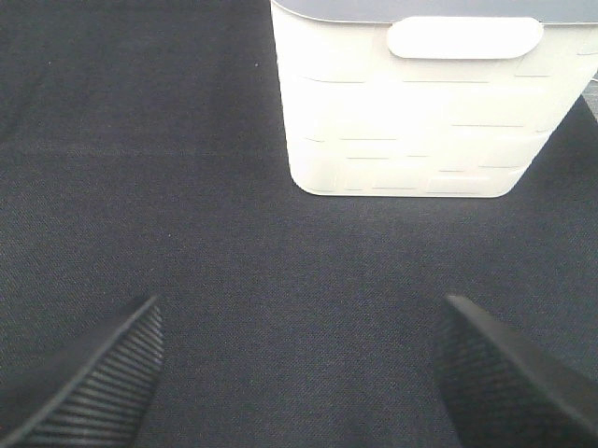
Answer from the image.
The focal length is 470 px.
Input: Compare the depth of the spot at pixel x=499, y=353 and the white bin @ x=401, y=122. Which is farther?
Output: The white bin @ x=401, y=122
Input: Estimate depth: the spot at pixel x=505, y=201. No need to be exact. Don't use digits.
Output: Forty-one centimetres
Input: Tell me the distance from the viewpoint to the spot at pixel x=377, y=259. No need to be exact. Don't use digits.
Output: Thirty-eight centimetres
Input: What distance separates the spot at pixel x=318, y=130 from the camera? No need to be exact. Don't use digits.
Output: Thirty-five centimetres
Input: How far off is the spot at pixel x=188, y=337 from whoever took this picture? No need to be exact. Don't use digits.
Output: Thirty-four centimetres
